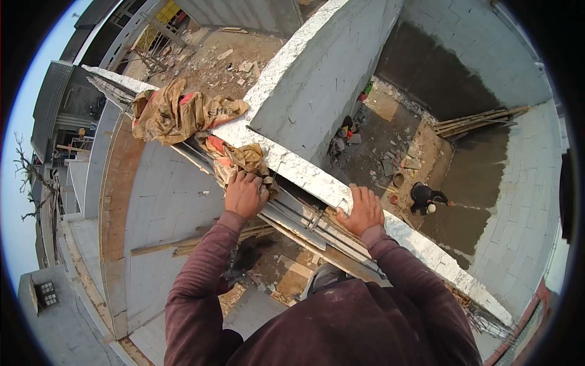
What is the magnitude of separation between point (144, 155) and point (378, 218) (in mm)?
1409

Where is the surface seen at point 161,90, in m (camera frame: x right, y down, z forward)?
(-0.537, -0.452, 0.564)

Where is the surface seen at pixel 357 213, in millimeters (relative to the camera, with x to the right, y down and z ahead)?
(175, 43, 451)

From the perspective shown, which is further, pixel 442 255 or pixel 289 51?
pixel 289 51

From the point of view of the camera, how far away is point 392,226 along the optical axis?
0.467m

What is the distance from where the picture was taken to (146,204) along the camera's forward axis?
126.2cm

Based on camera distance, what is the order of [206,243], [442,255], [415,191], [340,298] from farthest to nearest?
[415,191] → [442,255] → [206,243] → [340,298]

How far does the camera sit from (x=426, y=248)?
0.439 m

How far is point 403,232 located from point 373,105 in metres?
4.981

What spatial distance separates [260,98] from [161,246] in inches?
79.67

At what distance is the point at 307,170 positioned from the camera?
1.668 feet

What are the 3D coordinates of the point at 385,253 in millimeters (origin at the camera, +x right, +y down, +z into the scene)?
(224, 130, 377)

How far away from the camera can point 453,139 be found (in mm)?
3663

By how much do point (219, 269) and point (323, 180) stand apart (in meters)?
0.344

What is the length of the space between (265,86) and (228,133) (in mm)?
190

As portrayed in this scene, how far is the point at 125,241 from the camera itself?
1154 mm

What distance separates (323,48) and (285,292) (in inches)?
212.47

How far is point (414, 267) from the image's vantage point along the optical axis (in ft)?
0.987

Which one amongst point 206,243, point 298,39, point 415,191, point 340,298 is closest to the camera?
point 340,298

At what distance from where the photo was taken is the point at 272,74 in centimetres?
50.0

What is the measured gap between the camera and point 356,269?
1.789 feet

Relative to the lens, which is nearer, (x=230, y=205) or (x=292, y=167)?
(x=230, y=205)

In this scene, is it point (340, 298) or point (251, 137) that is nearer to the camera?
point (340, 298)
